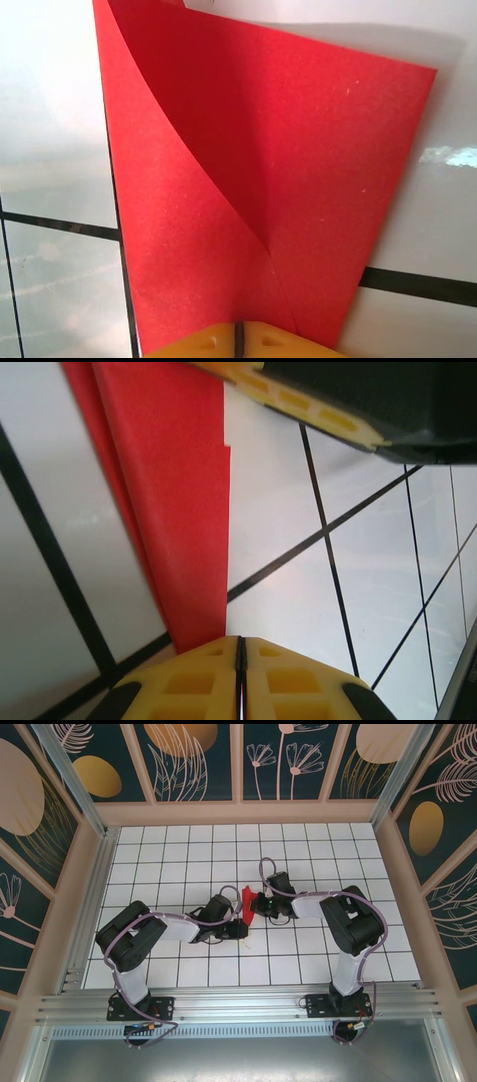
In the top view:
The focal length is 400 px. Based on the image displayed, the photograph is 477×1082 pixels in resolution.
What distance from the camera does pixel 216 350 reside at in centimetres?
7.4

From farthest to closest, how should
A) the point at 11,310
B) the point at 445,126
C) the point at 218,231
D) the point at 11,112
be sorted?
the point at 11,310 > the point at 11,112 > the point at 218,231 > the point at 445,126

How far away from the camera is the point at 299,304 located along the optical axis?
3.10 inches

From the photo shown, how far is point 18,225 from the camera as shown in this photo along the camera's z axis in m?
0.174

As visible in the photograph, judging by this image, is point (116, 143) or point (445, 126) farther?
point (116, 143)

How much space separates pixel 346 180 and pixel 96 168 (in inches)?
3.38

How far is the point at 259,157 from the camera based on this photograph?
80 millimetres

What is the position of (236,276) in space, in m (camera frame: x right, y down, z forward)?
(-0.001, 0.021, 0.085)

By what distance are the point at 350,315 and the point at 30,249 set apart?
0.145 metres

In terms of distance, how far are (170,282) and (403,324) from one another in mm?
51

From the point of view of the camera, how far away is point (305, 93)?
7.3 centimetres

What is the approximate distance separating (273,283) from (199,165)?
0.029 metres

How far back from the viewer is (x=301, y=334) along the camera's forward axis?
0.262 feet

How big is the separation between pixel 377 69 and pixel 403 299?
1.55 inches

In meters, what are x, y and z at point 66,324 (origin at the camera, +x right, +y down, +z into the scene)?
(-0.069, 0.058, 0.156)

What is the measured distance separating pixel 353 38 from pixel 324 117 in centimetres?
1.4

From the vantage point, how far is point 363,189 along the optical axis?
69 millimetres

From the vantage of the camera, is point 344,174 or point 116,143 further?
point 116,143

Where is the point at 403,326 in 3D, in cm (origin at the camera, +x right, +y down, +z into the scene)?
(2.9, 2.6, 6.9)

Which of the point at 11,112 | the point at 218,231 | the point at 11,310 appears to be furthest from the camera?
the point at 11,310

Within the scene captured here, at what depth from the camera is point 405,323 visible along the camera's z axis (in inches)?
2.72

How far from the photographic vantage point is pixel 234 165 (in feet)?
0.267

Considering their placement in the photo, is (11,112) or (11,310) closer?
(11,112)
